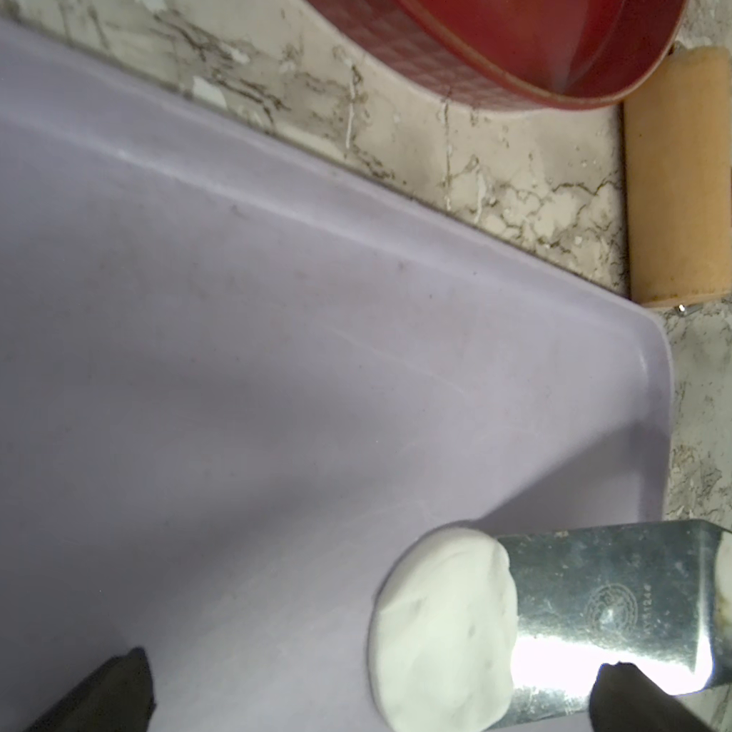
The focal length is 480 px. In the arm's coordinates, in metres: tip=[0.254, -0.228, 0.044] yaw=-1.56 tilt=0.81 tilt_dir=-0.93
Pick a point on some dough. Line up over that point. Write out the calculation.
Dough: at (444, 626)
Going straight down, the gripper lands at: (285, 625)
Gap right in the image: about 0.051 m
Gap up in the image: about -0.013 m
Image right, in the arm's axes = (cos(yaw), sin(yaw)) = (cos(-1.56), sin(-1.56)) = (0.011, -1.000)
Image up, in the arm's axes = (-sin(yaw), cos(yaw)) = (1.000, 0.011)
Move = gap right * image right + gap up * image up = 0.051 * (0.011, -1.000) + (-0.013) * (1.000, 0.011) = (-0.012, -0.051) m
Goal = tip + move = (0.254, -0.228) + (-0.012, -0.051) = (0.242, -0.279) m
Length of the move = sqrt((-0.012)^2 + (-0.051)^2) = 0.052 m
Already lined up (within 0.02 m)? 0.052 >= 0.02, so no
